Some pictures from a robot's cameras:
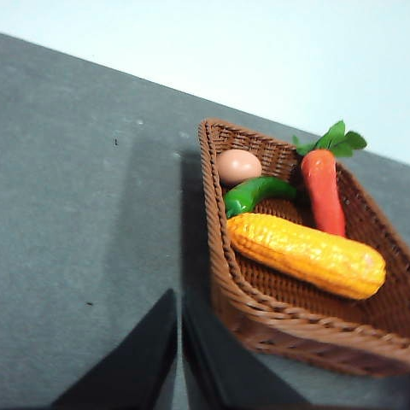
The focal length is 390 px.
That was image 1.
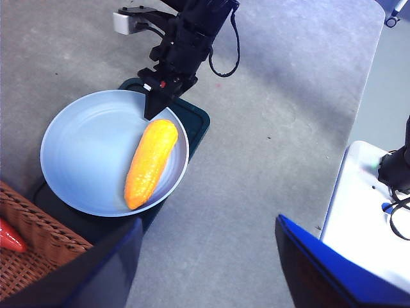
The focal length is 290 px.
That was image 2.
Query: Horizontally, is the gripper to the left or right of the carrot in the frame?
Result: Right
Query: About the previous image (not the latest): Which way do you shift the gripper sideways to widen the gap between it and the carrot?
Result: Left
